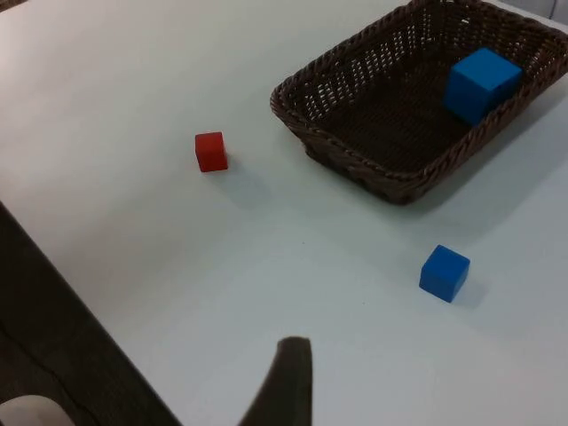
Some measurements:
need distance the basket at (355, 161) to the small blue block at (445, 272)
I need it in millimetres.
128
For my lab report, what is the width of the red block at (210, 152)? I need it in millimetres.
31
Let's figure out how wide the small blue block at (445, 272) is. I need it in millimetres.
35
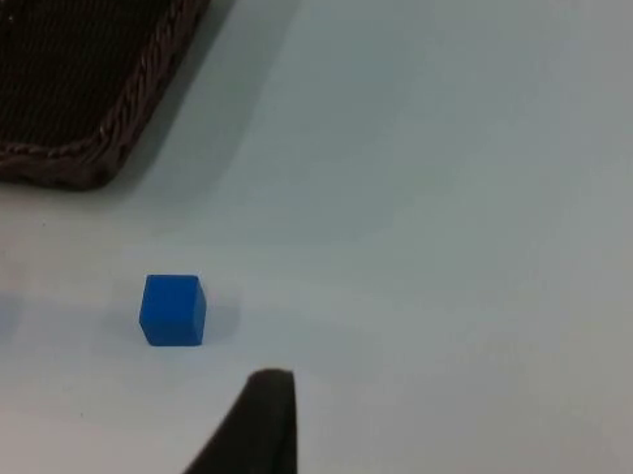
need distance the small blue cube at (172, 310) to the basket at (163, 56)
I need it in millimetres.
174
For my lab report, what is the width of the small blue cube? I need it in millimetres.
37
